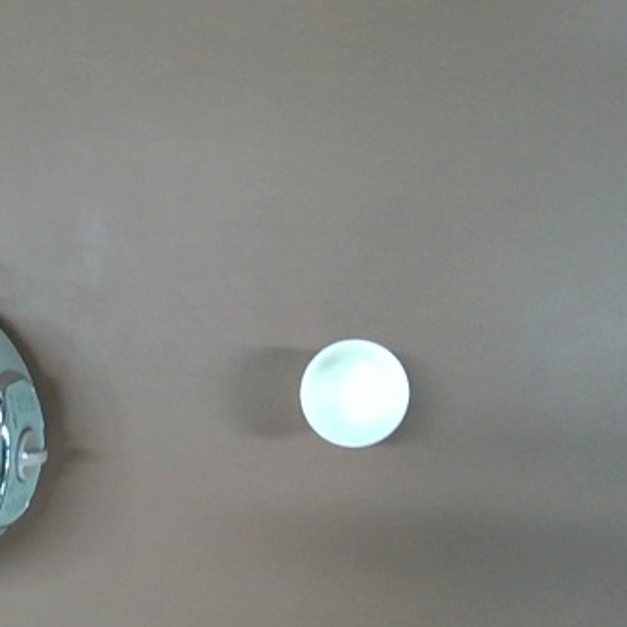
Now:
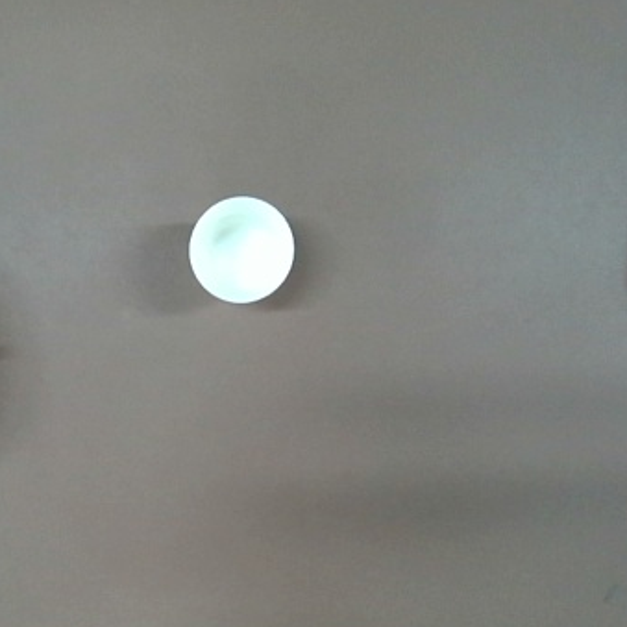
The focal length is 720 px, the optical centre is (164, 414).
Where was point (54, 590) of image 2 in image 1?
out of view
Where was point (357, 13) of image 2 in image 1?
[489, 157]
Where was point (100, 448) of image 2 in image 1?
[179, 563]
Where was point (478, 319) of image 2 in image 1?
[586, 475]
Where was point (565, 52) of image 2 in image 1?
out of view
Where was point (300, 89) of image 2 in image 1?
[422, 226]
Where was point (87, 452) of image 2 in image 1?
[165, 565]
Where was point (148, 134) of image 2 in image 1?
[263, 255]
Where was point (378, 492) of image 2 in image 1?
out of view
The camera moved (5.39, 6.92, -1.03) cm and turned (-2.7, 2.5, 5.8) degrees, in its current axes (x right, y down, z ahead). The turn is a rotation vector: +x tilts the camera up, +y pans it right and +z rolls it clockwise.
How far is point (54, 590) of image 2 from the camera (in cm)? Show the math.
In image 1: out of view, so can't triangulate
Depth by eye: about 66.7 cm
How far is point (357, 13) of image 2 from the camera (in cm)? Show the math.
In image 1: (489, 157)
Lens distortion: small
Corrected for the turn = (489, 157) rotated by (2.7, -2.5, -5.8) degrees = (429, 93)
Parallax in y = 93 - 13 = 80 px
Pixels from centre = 93 - 414 = -321 px
Depth = (focal length * move down - pixels from centre * move ahead) / parallax = (720 * 6.92 - (-321) * (-1.03)) / 80 = (4982.4 - 330.63) / 80 = 4651.77 / 80 = 58.1 cm
